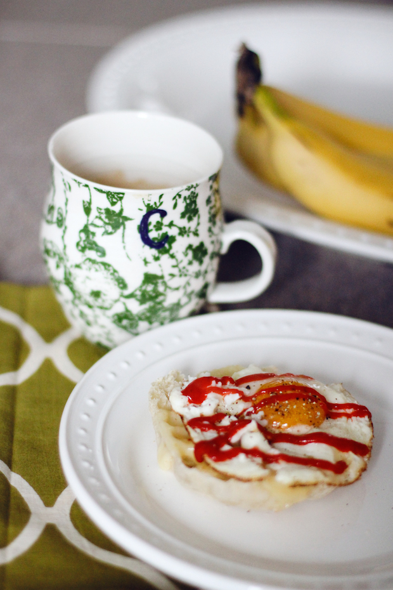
From the viewpoint of this photo, the fried egg is 12.6 in away.
In camera coordinates, the white ceramic mug has a depth of 13.8 in.
The z-distance from the camera to the egg yolk is 12.6 in.
The scene depth at the spot at (26, 369) is 14.7 in.
The spot at (371, 247) lies at roughly 16.6 in from the camera.
From the lens, the brown banana tip is about 19.8 in away.
